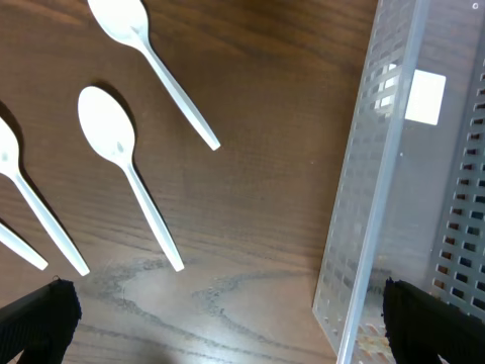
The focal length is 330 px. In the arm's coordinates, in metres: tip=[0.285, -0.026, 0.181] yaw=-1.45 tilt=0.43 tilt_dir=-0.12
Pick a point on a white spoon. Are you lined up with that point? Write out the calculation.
White spoon: at (119, 25)
Where the gripper would land: (201, 212)
Gap right in the image ≈ -0.067 m
Gap up in the image ≈ 0.152 m
Image right, in the arm's axes = (cos(yaw), sin(yaw)) = (cos(-1.45), sin(-1.45)) = (0.121, -0.993)
Image up, in the arm's axes = (-sin(yaw), cos(yaw)) = (0.993, 0.121)
Move = gap right * image right + gap up * image up = -0.067 * (0.121, -0.993) + 0.152 * (0.993, 0.121) = (0.143, 0.085) m
Goal = tip + move = (0.285, -0.026) + (0.143, 0.085) = (0.428, 0.059) m
Distance to move = sqrt(0.143^2 + 0.085^2) = 0.166 m
Lined up (within 0.02 m)? 0.166 >= 0.02, so no
